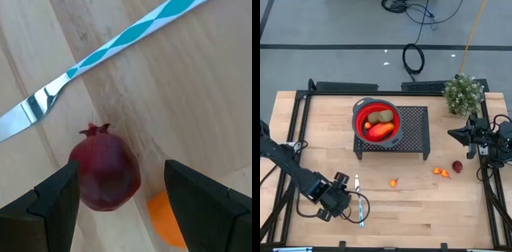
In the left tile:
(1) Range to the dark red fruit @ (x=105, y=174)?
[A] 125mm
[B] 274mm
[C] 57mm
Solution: [A]
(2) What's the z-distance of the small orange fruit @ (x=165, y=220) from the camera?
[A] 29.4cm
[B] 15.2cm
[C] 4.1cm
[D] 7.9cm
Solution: [B]
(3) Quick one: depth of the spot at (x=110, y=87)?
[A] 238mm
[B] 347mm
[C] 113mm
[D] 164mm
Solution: [D]
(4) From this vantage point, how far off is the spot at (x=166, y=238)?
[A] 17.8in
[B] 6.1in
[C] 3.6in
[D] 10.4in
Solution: [B]
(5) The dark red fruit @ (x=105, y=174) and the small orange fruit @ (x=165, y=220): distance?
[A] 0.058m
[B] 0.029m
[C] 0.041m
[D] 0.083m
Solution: [A]
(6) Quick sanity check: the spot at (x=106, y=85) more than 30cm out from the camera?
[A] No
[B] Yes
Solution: [A]
